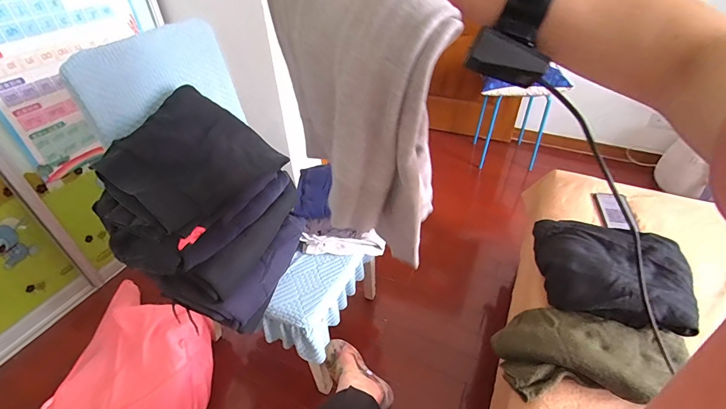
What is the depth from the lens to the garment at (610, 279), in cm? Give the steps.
Edge pixels: (535, 261), (693, 286)
Physical span across the line of sight ≈ 35.0 cm
Apparent span = sqrt((693 - 535)^2 + (286 - 261)^2) = 160 px
Focal length ≈ 350 px
Depth = focal length * physical span / apparent span = 350 * 35.0 / 160 = 76.6 cm
